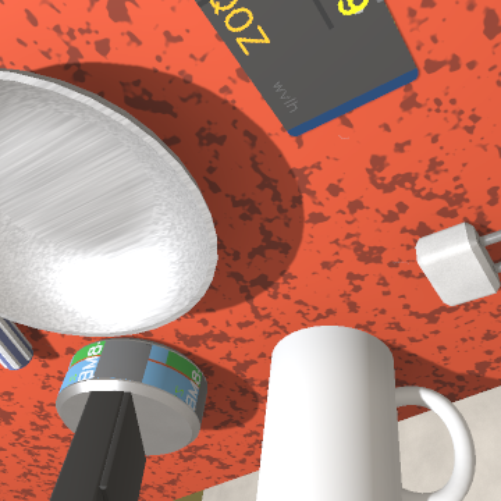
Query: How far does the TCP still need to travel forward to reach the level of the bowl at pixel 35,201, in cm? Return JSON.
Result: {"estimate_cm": 15.6}
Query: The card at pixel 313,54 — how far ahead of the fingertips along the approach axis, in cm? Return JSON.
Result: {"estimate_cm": 13.6}
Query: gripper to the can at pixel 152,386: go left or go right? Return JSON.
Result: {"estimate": "left"}
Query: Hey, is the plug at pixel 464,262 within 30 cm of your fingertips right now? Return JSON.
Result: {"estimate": true}
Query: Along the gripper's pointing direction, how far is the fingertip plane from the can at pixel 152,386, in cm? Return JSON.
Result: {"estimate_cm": 14.5}
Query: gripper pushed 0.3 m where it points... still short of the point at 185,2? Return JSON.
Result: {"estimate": false}
